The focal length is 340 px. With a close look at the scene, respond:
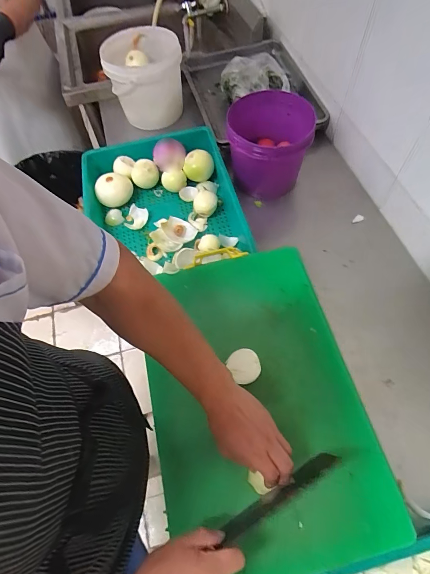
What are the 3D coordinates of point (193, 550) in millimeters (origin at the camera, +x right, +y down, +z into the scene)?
(-25, 312, 400)

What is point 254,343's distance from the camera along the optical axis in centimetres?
63.8

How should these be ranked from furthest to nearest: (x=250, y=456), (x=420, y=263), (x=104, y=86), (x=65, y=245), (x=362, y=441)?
(x=104, y=86) > (x=420, y=263) > (x=362, y=441) > (x=250, y=456) > (x=65, y=245)

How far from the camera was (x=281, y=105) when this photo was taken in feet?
2.793

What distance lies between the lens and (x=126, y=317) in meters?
0.426

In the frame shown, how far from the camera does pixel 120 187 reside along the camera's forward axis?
91.0cm

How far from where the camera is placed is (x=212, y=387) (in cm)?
45.8

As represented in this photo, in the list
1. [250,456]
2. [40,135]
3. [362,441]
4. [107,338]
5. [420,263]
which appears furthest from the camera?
[107,338]

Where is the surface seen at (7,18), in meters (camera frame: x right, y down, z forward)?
(-0.604, -0.780, 0.976)

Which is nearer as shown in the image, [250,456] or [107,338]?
[250,456]

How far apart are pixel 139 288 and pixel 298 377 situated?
0.354m

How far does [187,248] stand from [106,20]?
0.975m

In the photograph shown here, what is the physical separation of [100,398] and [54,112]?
1275mm

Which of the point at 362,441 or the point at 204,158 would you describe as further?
the point at 204,158

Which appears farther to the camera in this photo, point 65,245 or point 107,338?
point 107,338

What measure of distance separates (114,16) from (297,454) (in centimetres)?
151.2

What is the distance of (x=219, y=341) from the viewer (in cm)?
63.4

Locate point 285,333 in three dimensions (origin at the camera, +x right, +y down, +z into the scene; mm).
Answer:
(135, 88, 646)

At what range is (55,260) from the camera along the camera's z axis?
0.323 metres

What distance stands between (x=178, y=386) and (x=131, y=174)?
0.618 meters

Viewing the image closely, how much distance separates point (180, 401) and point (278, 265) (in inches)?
13.00

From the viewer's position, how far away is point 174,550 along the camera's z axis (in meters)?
0.393

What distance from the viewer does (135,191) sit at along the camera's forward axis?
3.171ft
